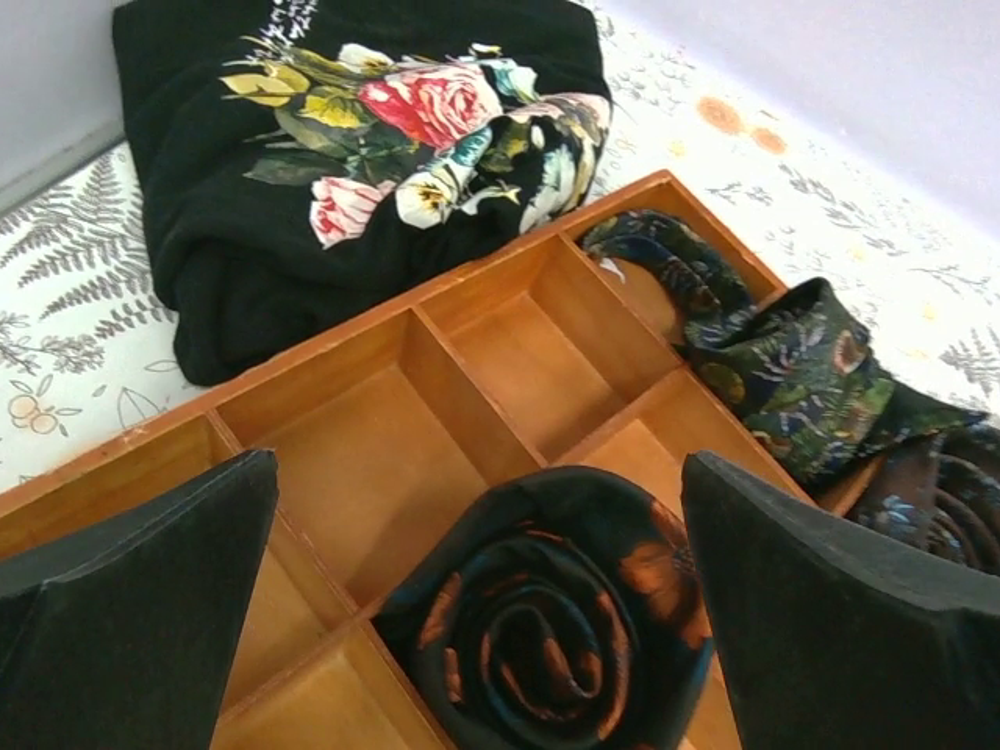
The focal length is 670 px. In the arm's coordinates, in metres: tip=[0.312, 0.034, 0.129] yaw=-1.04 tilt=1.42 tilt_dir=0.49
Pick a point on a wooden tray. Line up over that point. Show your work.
Wooden tray: pixel (513, 374)
Spot straight below the gripper: (423, 545)
Offset right in the image ≈ 0.050 m
Offset up in the image ≈ 0.103 m
Image right, in the arm's axes = (cos(yaw), sin(yaw)) = (cos(-1.04), sin(-1.04)) = (0.506, -0.862)
Image up, in the arm's axes = (-sin(yaw), cos(yaw)) = (0.862, 0.506)
Move = offset right · image right + offset up · image up = 0.050 · (0.506, -0.862) + 0.103 · (0.862, 0.506) = (0.114, 0.009) m
New position = tip + move = (0.312, 0.034) + (0.114, 0.009) = (0.426, 0.043) m
Length of the move = √(0.114² + 0.009²) = 0.114 m
Lined up already (within 0.02 m)? 0.114 ≥ 0.02, so no
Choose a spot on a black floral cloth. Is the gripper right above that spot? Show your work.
Black floral cloth: pixel (783, 360)
Spot straight below the gripper: (423, 545)
Offset right in the image ≈ 0.132 m
Offset up in the image ≈ 0.078 m
Image right, in the arm's axes = (cos(yaw), sin(yaw)) = (cos(-1.04), sin(-1.04)) = (0.506, -0.862)
Image up, in the arm's axes = (-sin(yaw), cos(yaw)) = (0.862, 0.506)
Move = offset right · image right + offset up · image up = 0.132 · (0.506, -0.862) + 0.078 · (0.862, 0.506) = (0.134, -0.074) m
New position = tip + move = (0.312, 0.034) + (0.134, -0.074) = (0.446, -0.040) m
Length of the move = √(0.134² + (-0.074)²) = 0.153 m
Lined up (within 0.02 m)? 0.153 ≥ 0.02, so no
